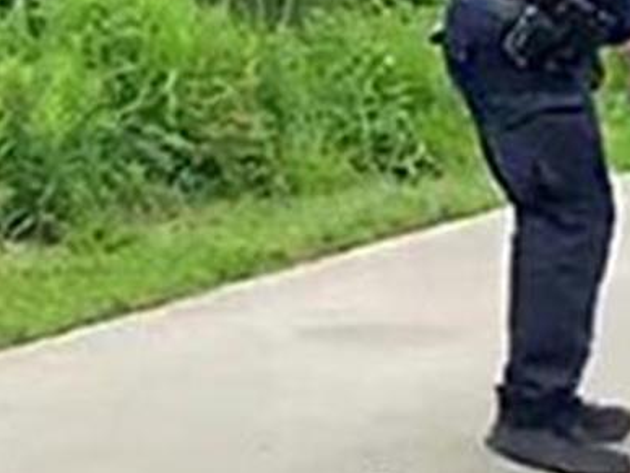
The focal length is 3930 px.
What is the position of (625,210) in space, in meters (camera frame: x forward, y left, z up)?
(11.79, -0.93, 0.08)

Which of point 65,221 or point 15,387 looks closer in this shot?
point 15,387

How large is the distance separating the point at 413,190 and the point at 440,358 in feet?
9.92

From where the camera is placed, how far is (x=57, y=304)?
33.5ft

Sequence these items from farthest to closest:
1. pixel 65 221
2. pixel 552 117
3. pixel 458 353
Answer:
pixel 65 221 → pixel 458 353 → pixel 552 117

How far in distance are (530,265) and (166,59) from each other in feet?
15.7

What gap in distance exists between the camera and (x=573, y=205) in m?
7.87

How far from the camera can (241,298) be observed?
10.3 meters

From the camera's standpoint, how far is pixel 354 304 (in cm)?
1019

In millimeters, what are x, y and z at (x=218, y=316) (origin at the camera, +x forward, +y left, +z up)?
(10050, 246, -203)

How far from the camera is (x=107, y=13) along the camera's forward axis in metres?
12.8

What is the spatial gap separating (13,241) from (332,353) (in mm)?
2076

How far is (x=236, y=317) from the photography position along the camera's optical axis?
10.0 m

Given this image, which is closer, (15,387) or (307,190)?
(15,387)

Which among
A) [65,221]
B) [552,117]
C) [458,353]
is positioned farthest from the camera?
[65,221]

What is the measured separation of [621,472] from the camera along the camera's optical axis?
7.84m

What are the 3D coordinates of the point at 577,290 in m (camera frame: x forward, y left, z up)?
(7.88, -0.53, -0.11)

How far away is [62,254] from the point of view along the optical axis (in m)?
11.1

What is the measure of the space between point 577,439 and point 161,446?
959 millimetres

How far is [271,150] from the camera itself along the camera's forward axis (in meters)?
12.5

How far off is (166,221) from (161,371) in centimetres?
250

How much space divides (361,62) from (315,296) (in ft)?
10.3

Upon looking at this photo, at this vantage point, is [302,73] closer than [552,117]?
No
